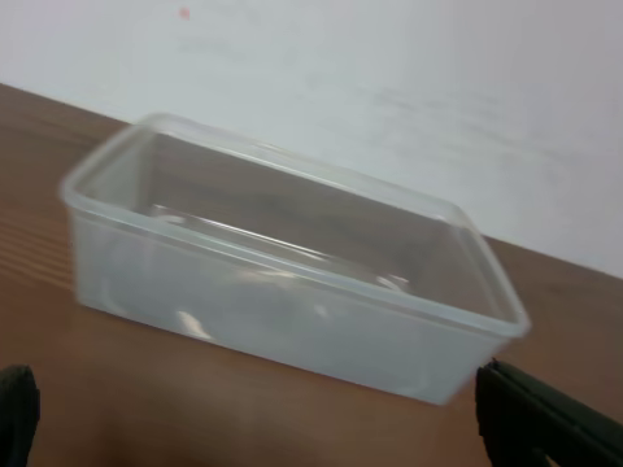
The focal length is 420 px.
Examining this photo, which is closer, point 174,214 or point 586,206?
point 174,214

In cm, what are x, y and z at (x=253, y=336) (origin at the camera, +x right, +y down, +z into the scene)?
(-4.2, 7.4, 30.0)

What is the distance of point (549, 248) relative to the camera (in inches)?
26.38

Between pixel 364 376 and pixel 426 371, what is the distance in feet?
0.146

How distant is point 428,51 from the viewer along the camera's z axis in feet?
1.754

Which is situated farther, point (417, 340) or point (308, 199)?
point (308, 199)

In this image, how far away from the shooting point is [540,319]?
0.499m

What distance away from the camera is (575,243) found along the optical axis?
0.663 m

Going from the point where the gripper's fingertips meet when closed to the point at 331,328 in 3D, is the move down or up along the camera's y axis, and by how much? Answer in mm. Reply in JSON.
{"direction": "down", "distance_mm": 31}

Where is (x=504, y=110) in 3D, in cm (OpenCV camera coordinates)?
(24.9, -15.9, 56.8)

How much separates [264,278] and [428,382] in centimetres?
15.0

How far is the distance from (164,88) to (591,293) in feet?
2.137

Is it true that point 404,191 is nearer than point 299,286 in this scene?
No

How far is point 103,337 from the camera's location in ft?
0.919

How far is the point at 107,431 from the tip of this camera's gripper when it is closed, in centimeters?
19.2

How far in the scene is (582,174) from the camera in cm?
60.8

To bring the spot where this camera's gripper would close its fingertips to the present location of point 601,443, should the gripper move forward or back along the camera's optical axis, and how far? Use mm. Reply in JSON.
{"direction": "back", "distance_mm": 31}

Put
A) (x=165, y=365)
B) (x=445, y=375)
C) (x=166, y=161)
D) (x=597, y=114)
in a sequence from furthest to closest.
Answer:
(x=597, y=114) → (x=166, y=161) → (x=445, y=375) → (x=165, y=365)

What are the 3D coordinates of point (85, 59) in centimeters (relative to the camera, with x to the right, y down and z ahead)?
(-31.2, -24.1, 55.3)

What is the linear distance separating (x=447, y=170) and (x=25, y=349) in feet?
1.780

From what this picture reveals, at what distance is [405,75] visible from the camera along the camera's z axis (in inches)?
21.67

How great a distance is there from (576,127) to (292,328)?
1.640ft

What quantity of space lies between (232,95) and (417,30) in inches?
9.74

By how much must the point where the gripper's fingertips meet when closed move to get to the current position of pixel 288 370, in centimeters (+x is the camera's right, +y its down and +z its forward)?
(-0.8, 6.8, 21.9)

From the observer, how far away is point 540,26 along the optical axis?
0.518m

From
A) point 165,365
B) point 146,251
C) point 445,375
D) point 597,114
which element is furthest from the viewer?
point 597,114

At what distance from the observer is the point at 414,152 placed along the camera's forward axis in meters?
0.600
